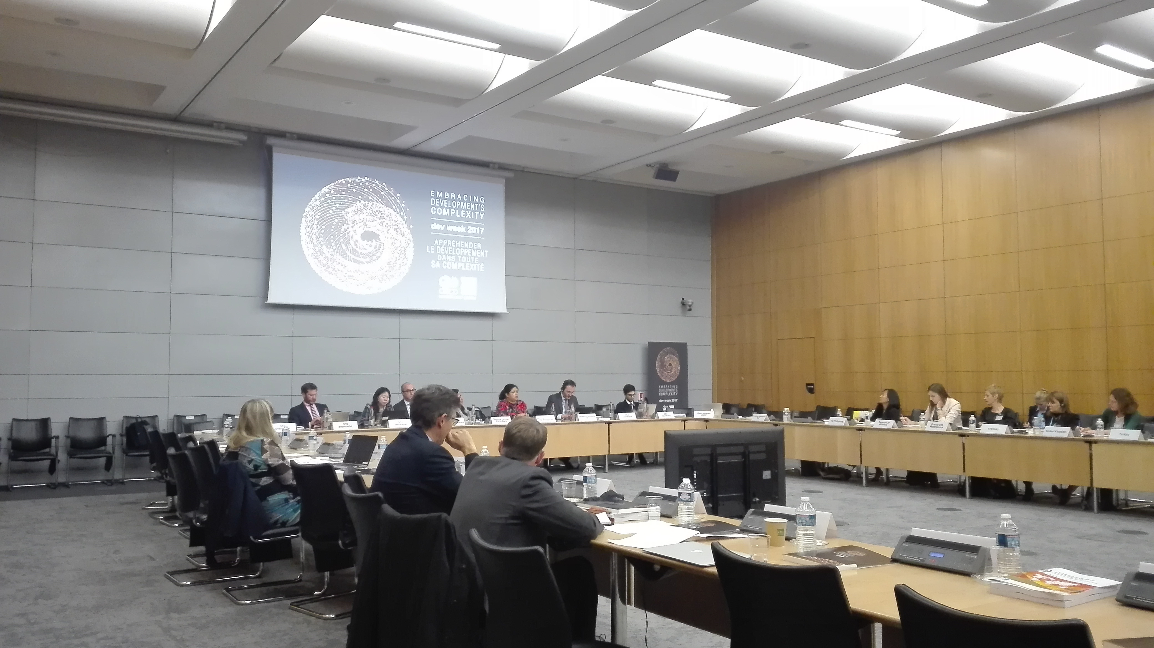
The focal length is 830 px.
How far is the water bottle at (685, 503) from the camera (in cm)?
346.7
